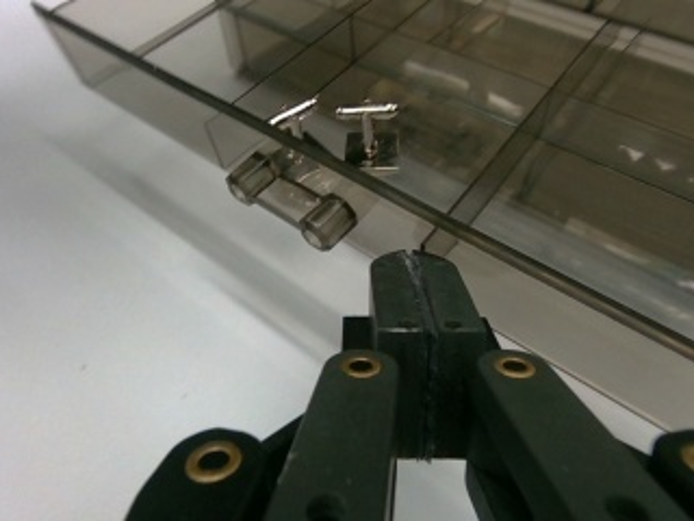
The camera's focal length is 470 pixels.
1. For this image, determine the depth of the spot at pixel [129, 450]. In millimeters, please. Use a full sentence.
The depth of the spot at pixel [129, 450] is 127 millimetres.
2. What's the distance from my viewpoint to the spot at pixel [304, 187] in millimeters? Use a full sentence.
The camera sees the spot at pixel [304, 187] at a depth of 109 millimetres.
3. I need to know which of the spot at pixel [480, 500] and the spot at pixel [191, 376] is farther from the camera. Use a full sentence.
Comparing how far the spot at pixel [480, 500] and the spot at pixel [191, 376] are from the camera, the farther is the spot at pixel [191, 376].
4. What's the depth to the spot at pixel [176, 209] in millimeters? Use a full sentence.
The range from the camera to the spot at pixel [176, 209] is 179 millimetres.
